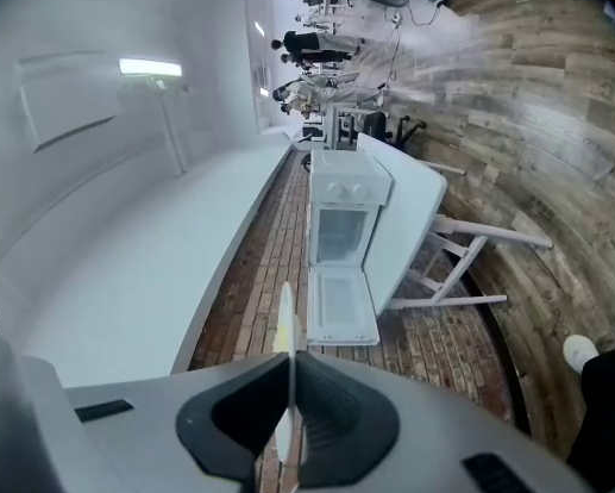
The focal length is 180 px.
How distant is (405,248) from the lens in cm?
46.7

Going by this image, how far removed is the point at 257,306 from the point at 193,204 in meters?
1.126

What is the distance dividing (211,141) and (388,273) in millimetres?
4035

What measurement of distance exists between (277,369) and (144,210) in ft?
6.725

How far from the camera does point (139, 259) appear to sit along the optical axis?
824 millimetres

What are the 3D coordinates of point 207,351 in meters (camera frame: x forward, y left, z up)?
(0.600, 0.412, -0.428)

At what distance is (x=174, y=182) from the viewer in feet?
6.262

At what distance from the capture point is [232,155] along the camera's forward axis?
2.800 m

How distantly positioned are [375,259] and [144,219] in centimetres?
174.4

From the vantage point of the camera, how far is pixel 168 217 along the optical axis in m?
1.203

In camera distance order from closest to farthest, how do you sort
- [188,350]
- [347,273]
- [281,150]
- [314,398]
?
[314,398] < [188,350] < [347,273] < [281,150]

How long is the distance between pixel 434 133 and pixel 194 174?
9.019 feet

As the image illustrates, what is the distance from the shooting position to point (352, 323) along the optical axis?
0.592 metres

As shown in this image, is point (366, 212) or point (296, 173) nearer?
point (366, 212)

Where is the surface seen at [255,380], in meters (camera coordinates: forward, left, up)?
(0.063, 0.022, -0.057)

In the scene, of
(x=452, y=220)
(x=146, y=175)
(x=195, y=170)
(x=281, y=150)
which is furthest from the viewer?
(x=281, y=150)

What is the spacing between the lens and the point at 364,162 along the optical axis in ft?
2.005

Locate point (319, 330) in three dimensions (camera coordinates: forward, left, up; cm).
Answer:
(57.3, -4.3, -28.6)

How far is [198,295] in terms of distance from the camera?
0.652m

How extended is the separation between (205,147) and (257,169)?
2.005m

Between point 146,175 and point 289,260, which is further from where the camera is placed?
point 146,175

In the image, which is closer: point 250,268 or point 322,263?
point 322,263

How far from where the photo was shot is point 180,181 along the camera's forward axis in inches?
75.13
